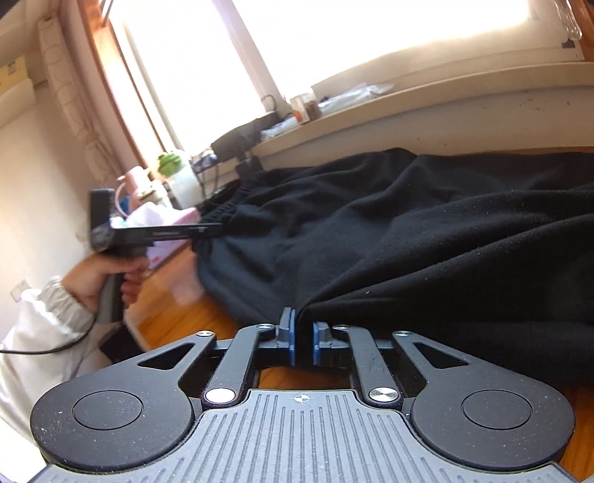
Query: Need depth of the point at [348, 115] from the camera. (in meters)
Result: The camera is 0.392 m from the point at [348, 115].
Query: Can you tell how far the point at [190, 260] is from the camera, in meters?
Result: Roughly 0.456 m from the viewpoint.
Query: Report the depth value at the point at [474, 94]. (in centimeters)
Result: Depth: 26.5 cm.
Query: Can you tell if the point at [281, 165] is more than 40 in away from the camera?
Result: No
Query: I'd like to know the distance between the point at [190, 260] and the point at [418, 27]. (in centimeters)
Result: Approximately 58.7 cm.
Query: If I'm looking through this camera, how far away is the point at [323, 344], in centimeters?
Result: 9.6 cm.
